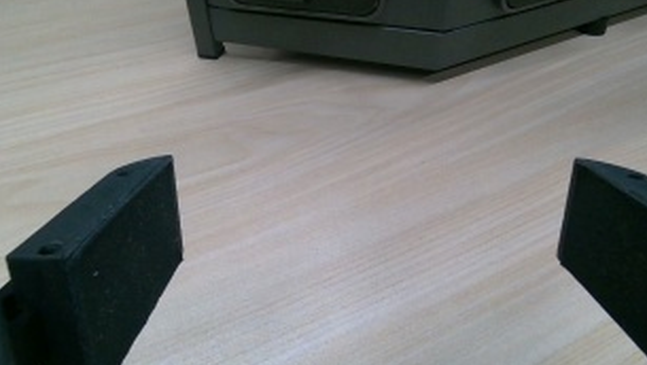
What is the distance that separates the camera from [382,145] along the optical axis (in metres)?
0.207

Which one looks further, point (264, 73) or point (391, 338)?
point (264, 73)

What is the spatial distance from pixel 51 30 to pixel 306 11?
0.203 metres

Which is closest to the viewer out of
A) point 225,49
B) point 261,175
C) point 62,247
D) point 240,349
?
point 62,247

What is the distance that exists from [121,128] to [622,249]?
0.211 metres

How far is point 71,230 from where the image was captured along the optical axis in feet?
0.222

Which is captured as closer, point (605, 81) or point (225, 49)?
point (605, 81)

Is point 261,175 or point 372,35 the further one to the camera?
point 372,35

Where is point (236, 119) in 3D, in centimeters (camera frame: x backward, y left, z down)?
(-22.6, 4.3, -3.1)

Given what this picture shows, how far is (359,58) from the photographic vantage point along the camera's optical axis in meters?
0.242

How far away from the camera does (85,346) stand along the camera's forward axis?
2.60 inches

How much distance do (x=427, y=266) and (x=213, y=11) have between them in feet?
0.590

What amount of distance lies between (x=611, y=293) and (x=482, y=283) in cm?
6.9

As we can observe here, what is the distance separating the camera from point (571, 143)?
205mm

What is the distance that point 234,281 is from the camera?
15.5 cm

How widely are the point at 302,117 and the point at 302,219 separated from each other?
0.225ft

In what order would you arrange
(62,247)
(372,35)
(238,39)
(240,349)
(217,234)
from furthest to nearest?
(238,39) → (372,35) → (217,234) → (240,349) → (62,247)

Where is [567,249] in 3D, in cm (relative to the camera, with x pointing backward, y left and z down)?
(-9.5, -5.0, 1.4)

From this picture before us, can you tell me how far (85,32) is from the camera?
312 mm

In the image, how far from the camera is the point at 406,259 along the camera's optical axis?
0.159 m

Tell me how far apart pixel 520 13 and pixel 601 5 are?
77 millimetres

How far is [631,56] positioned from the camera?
0.266 metres

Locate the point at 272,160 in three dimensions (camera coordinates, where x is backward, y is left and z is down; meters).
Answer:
(-0.202, 0.022, -0.010)
